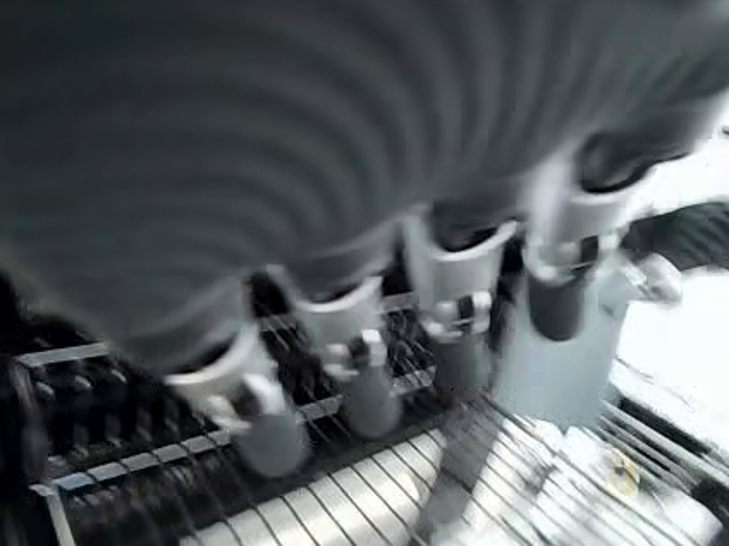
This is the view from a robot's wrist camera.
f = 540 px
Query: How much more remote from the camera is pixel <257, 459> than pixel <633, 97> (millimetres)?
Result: 51
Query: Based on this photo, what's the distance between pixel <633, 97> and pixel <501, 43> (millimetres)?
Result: 35
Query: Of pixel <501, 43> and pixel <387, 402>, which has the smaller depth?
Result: pixel <501, 43>
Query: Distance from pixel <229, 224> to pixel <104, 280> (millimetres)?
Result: 24
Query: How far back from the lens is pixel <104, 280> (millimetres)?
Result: 92
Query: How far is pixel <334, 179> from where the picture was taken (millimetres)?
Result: 89
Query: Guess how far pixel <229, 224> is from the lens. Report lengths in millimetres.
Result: 91
